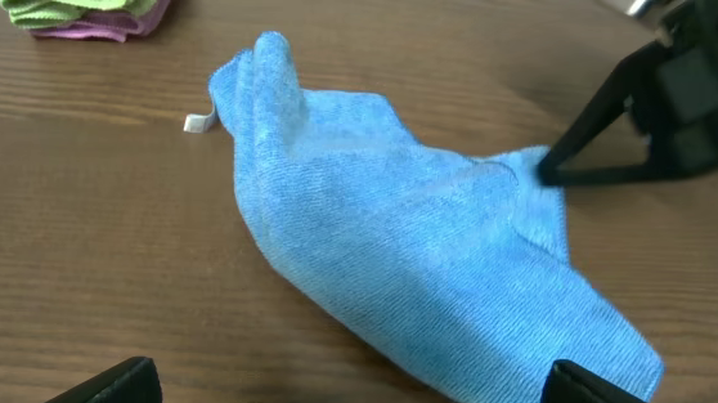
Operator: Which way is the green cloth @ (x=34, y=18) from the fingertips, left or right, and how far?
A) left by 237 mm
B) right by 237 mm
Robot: A)
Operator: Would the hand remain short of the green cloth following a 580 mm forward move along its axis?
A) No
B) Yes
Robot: A)
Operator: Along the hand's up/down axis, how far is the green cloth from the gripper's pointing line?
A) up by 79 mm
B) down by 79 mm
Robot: A)
